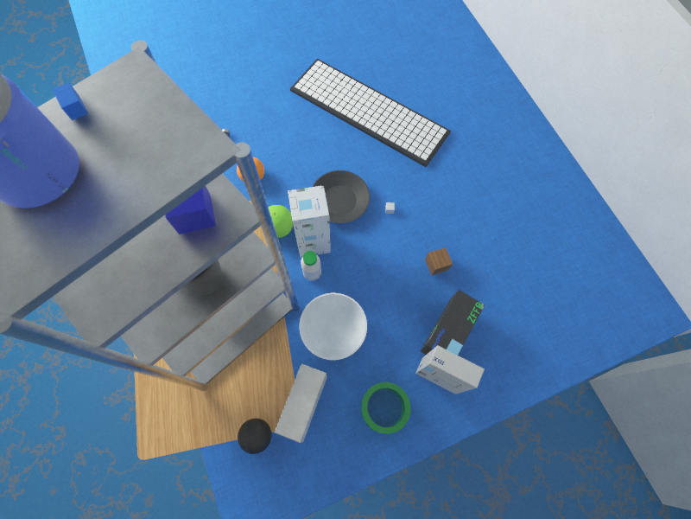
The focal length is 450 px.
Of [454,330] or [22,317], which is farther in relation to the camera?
[454,330]

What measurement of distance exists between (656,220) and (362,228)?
66.7 centimetres

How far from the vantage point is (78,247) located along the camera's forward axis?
401 millimetres

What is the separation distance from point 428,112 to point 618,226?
56.2cm

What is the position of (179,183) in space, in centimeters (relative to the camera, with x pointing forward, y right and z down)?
(42.6, -15.9, -7.2)

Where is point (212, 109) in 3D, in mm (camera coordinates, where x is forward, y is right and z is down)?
(1208, -359, -406)

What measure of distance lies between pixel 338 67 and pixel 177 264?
36.23 inches

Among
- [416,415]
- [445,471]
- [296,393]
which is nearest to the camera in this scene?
[296,393]

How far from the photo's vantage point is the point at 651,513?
1672 millimetres

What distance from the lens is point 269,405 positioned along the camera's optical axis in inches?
37.02

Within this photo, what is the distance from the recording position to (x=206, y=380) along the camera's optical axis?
3.094ft

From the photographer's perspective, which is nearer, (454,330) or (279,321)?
(454,330)

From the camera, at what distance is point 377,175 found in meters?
1.14

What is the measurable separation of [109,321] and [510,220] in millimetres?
916

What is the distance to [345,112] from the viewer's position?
3.907ft

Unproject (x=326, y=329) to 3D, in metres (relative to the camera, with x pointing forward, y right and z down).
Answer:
(0.996, -0.043, 0.157)

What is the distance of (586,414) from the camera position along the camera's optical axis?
5.882ft

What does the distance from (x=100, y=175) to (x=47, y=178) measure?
0.05m

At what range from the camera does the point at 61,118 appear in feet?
1.48

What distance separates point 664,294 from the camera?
1.04 metres

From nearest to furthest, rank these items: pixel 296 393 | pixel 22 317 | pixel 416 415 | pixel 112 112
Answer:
pixel 22 317 < pixel 112 112 < pixel 296 393 < pixel 416 415

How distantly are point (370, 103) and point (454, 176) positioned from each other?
1.000 feet
